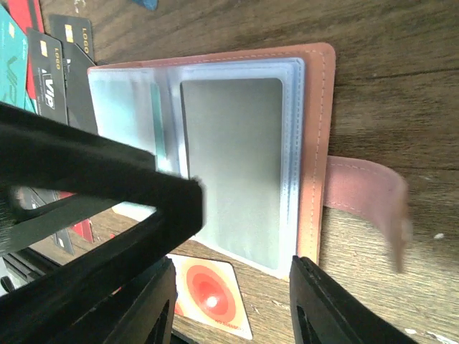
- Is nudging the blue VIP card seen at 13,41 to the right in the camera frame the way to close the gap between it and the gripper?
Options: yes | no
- yes
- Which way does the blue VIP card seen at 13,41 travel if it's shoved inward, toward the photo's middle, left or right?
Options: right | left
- right
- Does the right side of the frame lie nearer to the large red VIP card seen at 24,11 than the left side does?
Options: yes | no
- no
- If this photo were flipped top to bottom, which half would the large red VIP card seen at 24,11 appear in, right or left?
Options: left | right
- left
